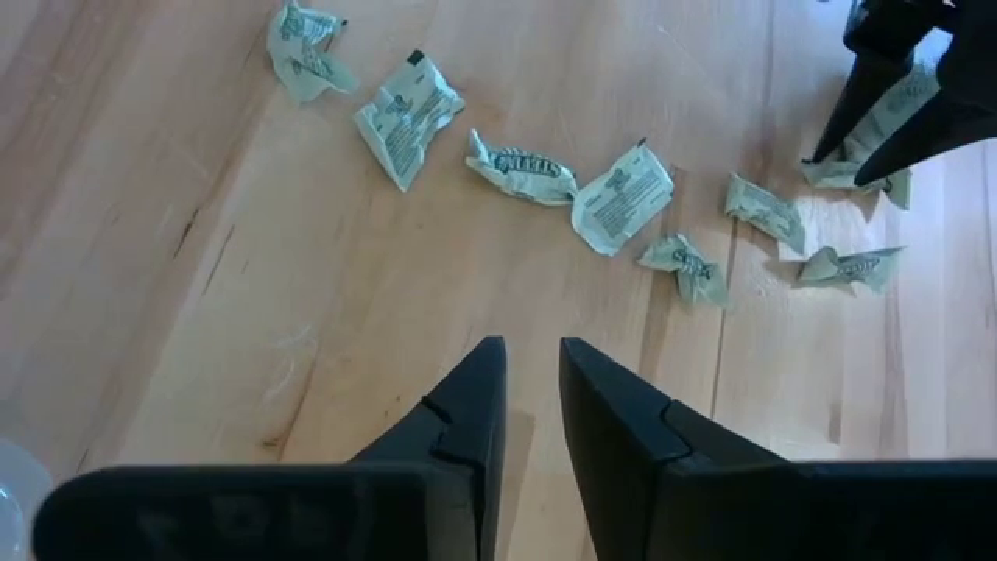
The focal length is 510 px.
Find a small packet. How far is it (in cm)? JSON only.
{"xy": [531, 178], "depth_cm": 21.2}
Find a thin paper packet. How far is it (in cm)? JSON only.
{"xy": [416, 103], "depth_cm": 20.4}
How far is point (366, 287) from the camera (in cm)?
18.9
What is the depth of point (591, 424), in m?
0.086
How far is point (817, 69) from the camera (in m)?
0.313
